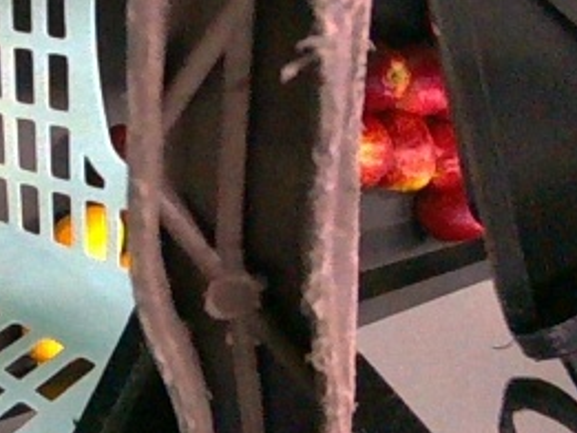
I want to know how far the point at (270,1) is from the camera. (Unit: mm) Just the number.
69
Please compare the point at (542,188) and the point at (191,202) and say which is nearer to the camera.
point at (191,202)
The point at (9,18) or the point at (268,400): which one is farther away from the camera?
point at (9,18)
Please report the distance between the lens and the point at (49,279). (Unit: mm) Just the number.
310
The point at (270,1) and the point at (222,51): distance? (Unit: mm) Just the number.
6
the depth at the point at (222,51)? (Unit: mm) Just the number.
69
